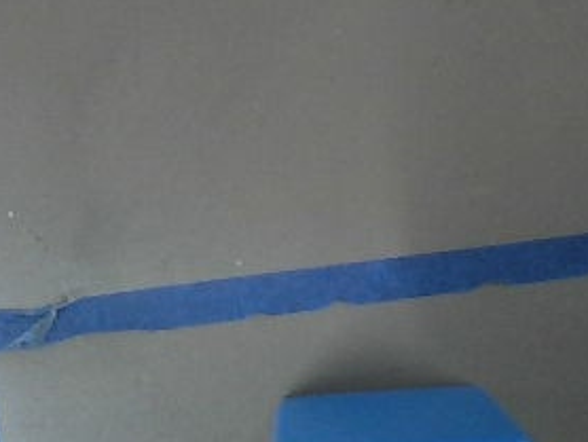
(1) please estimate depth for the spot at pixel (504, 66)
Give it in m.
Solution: About 0.224 m
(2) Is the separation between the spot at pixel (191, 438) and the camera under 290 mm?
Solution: Yes
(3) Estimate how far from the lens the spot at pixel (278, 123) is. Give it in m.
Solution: About 0.225 m
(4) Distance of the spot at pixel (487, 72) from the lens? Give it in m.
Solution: About 0.224 m
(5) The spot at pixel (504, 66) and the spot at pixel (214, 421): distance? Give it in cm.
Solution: About 10.6 cm
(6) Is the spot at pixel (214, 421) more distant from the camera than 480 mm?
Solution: No
